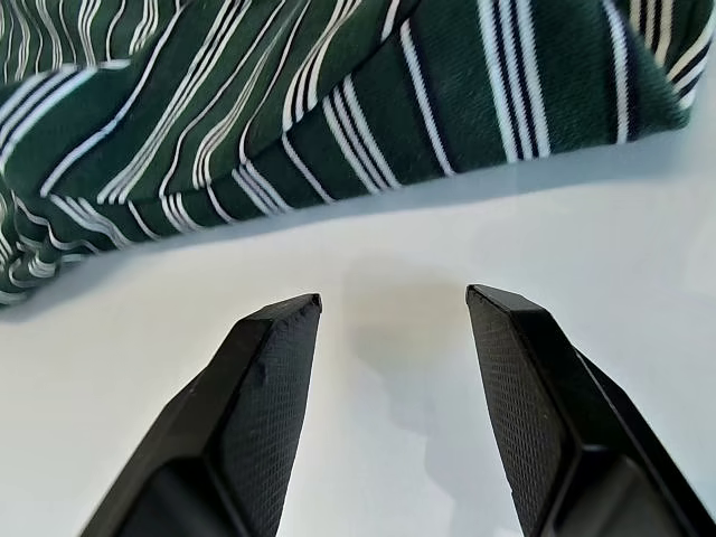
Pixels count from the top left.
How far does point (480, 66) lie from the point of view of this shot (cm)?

9.7 cm

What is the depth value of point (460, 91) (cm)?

10.2 cm

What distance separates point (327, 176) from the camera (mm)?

134 mm

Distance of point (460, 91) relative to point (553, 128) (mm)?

31 mm

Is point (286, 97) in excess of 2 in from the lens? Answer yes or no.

yes

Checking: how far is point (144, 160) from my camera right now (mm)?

168 mm

